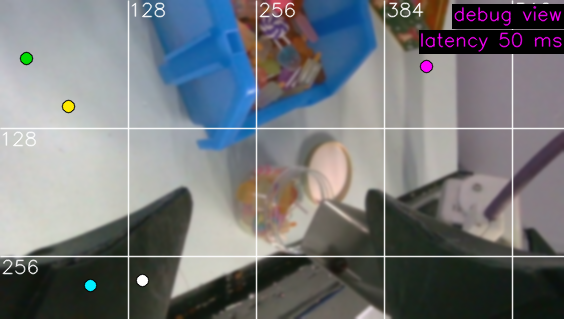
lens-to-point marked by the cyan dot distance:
0.071 m
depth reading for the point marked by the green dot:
0.196 m
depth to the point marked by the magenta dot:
0.578 m
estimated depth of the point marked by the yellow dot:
0.212 m
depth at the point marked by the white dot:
0.097 m
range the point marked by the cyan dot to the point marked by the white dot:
0.028 m
